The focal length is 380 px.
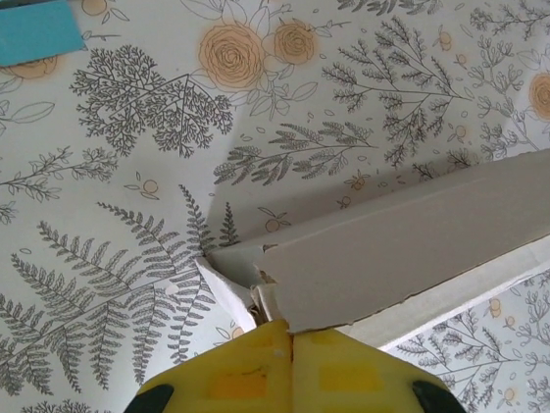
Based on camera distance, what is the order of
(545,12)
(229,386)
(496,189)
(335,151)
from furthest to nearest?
1. (545,12)
2. (335,151)
3. (496,189)
4. (229,386)

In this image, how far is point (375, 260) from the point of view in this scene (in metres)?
0.118

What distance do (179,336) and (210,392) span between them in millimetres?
160

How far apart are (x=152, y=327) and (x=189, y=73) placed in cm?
14.4

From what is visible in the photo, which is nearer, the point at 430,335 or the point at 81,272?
the point at 81,272

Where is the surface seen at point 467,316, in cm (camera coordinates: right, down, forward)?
(14.0, 8.0, 27.4)

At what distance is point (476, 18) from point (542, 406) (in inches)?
12.10

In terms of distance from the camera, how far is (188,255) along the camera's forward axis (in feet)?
0.714

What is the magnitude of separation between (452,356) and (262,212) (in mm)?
175

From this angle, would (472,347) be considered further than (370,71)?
Yes

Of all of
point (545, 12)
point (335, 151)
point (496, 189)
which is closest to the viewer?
point (496, 189)

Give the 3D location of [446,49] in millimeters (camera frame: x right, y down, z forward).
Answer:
(127, -116, 275)

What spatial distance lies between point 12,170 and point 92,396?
0.123m

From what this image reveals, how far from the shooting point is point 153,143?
0.213 meters

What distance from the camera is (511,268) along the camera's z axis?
0.115 meters

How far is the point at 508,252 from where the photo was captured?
116 millimetres

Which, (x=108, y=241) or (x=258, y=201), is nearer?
(x=108, y=241)

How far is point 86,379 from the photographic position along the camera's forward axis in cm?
20.1

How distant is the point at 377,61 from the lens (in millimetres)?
257

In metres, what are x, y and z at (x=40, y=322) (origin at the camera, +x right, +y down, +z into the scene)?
(-0.118, 0.058, 0.195)

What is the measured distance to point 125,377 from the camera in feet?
0.677

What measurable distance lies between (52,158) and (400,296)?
7.23 inches

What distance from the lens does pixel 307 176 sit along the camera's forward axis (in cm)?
24.0
